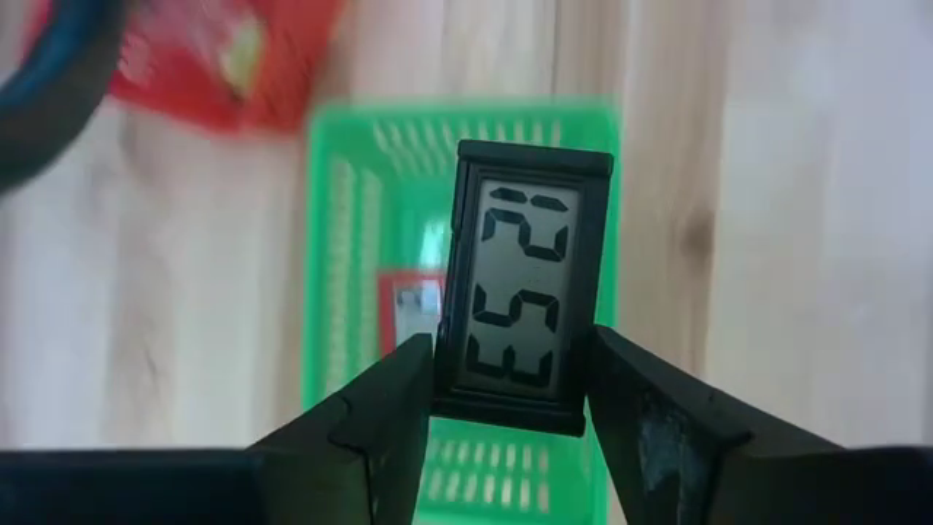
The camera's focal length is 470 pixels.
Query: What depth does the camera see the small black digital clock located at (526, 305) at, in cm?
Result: approximately 10.7 cm
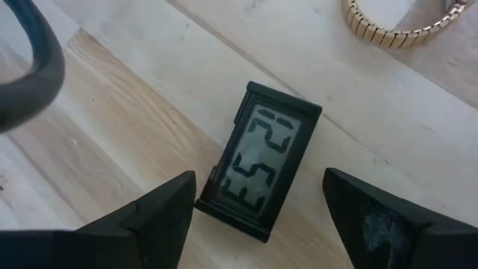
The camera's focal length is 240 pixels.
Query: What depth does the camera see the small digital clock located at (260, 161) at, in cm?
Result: approximately 10.8 cm
